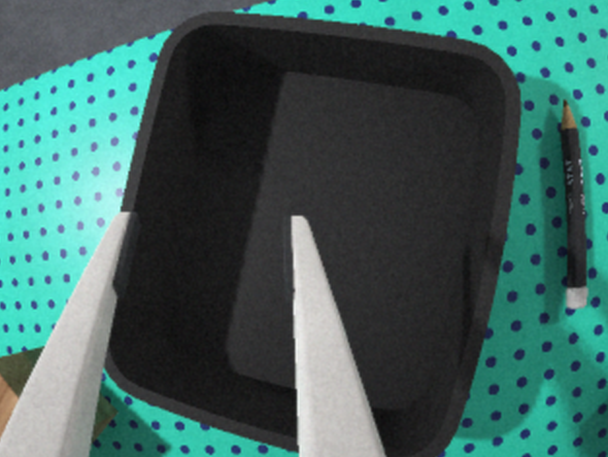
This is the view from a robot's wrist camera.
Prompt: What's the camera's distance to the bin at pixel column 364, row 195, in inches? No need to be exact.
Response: Estimated at 8 inches.

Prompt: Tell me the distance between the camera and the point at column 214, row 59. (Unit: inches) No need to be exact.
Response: The point at column 214, row 59 sits about 8 inches away.

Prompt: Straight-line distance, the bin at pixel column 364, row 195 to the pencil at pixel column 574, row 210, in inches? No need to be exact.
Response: They're about 4 inches apart.

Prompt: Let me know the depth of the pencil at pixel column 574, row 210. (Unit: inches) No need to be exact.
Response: 7 inches, roughly.

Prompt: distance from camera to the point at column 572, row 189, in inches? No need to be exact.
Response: I'd say 7 inches.

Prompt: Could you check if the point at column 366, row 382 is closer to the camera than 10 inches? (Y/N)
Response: Y

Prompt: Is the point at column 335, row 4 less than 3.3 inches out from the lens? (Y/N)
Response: N

